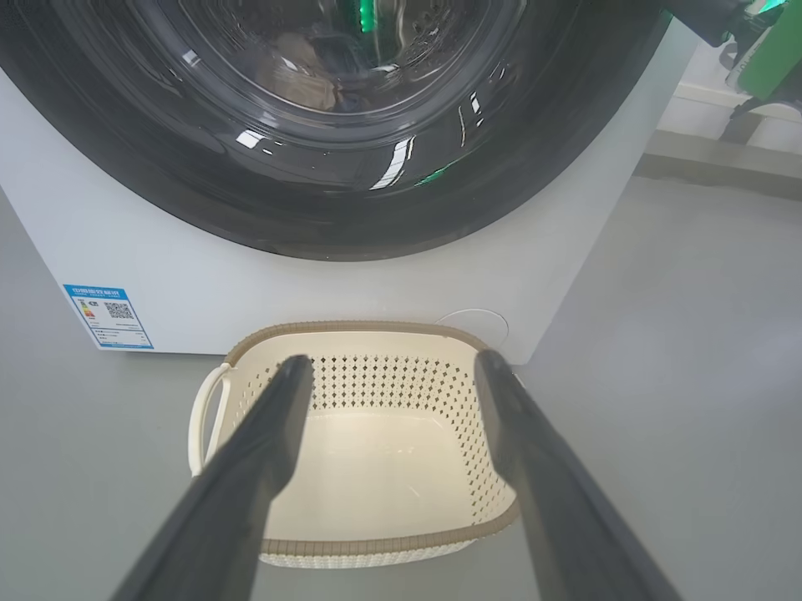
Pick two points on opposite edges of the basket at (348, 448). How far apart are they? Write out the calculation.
Actual span ≈ 22.1 cm
Edge pixels: (333, 322), (363, 566)
Apparent span = sqrt((363 - 333)^2 + (566 - 322)^2) = 246 px
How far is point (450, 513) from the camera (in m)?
0.431
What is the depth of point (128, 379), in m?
0.505
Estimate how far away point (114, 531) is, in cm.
38.7
